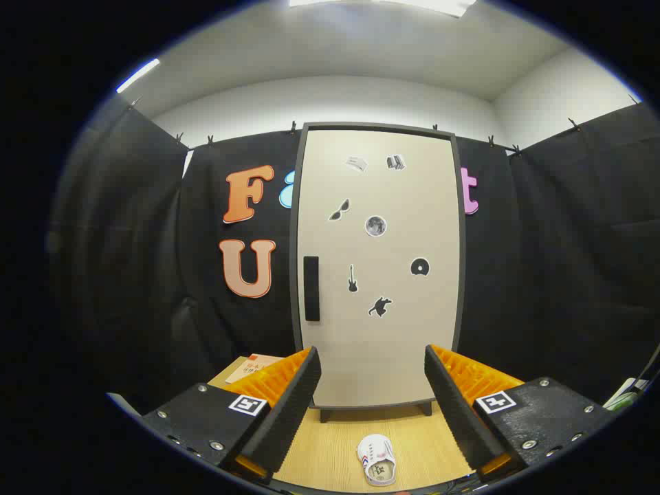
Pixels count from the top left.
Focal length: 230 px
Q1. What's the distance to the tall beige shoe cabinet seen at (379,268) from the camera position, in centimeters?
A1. It's about 42.7 centimeters away.

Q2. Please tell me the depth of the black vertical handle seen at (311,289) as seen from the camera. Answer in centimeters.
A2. Depth: 41.0 centimeters.

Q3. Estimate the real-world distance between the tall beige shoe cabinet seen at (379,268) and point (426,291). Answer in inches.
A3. I'd say 4.5 inches.

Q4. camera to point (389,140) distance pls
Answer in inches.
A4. That's 17.3 inches.

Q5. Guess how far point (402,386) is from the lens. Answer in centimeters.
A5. Maybe 41.0 centimeters.

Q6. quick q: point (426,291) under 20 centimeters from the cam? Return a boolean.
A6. false

